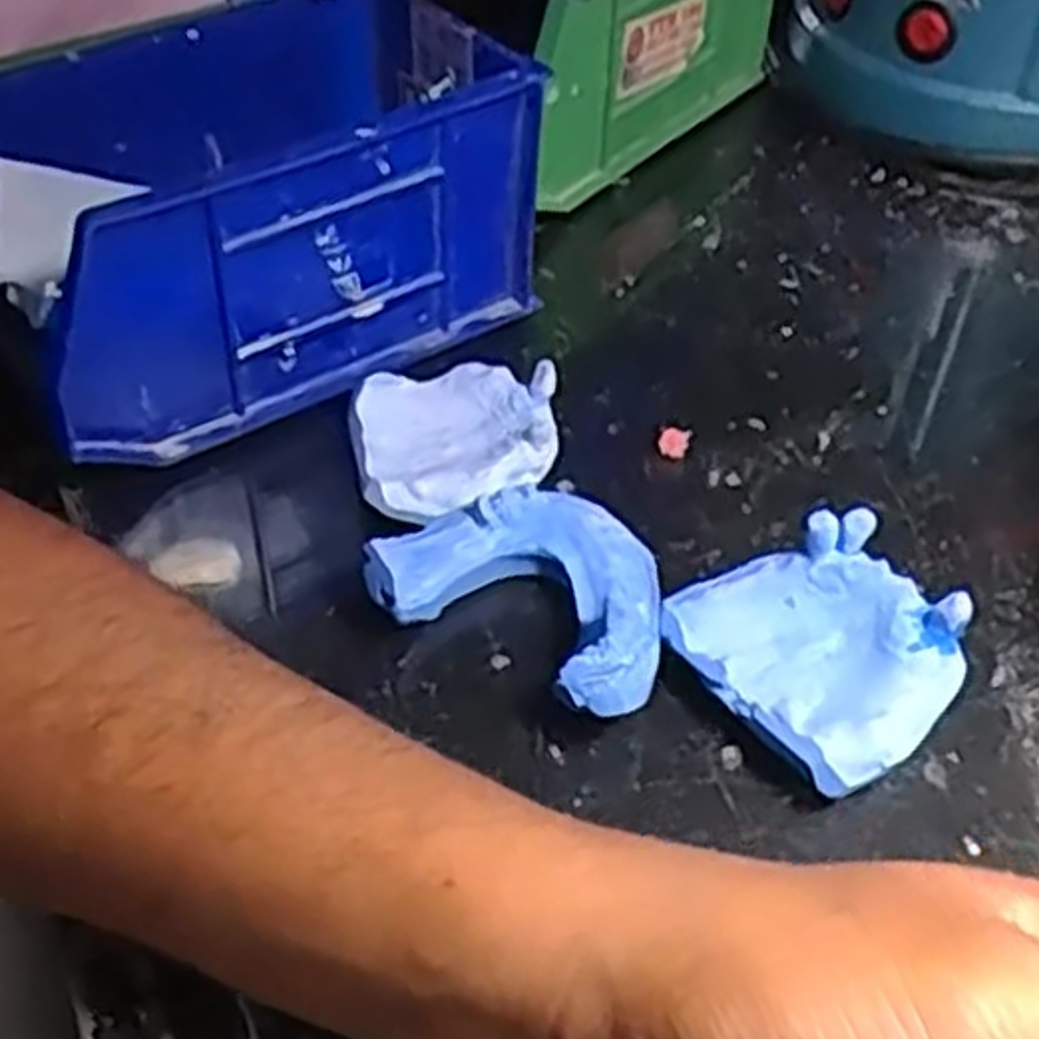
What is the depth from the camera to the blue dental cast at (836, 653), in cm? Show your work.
Opposite edges: (700, 582), (902, 765)
True size across the view ≈ 6.7 cm
Size in pixels = sqrt((902 - 700)^2 + (765 - 582)^2) = 273 px
Focal length ≈ 1300 px
Depth = focal length * true size / size in pixels = 1300 * 6.7 / 273 = 31.9 cm
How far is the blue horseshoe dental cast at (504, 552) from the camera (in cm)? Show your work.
Opposite edges: (366, 544), (655, 683)
True size across the view ≈ 8.4 cm
Size in pixels = sqrt((655 - 366)^2 + (683 - 544)^2) = 321 px
Depth = focal length * true size / size in pixels = 1300 * 8.4 / 321 = 34.0 cm
